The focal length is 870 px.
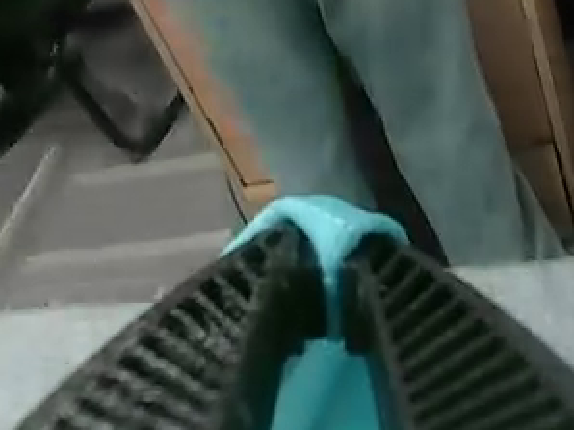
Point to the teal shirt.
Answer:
(322,429)

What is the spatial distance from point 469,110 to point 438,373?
2.694 ft

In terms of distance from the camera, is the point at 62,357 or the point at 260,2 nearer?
the point at 62,357

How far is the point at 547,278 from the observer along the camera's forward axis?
452 millimetres

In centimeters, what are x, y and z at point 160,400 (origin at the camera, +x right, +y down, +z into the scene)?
(-1.3, 1.9, 9.6)

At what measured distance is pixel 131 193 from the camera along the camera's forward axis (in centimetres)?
181.3

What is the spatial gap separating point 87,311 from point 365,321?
0.468m

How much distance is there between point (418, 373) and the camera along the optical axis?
0.330 ft

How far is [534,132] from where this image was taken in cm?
113.9

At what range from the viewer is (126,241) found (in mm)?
1716

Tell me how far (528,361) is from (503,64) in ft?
3.341

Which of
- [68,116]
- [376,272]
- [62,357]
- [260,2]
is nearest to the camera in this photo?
[376,272]

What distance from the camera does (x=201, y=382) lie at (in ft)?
0.325

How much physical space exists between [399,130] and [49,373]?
48.6cm

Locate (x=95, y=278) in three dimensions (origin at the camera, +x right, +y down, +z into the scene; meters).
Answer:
(-0.348, 0.113, 1.669)

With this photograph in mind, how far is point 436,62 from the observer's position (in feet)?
2.777

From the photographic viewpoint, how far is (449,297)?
111 millimetres

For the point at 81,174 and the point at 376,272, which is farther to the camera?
the point at 81,174
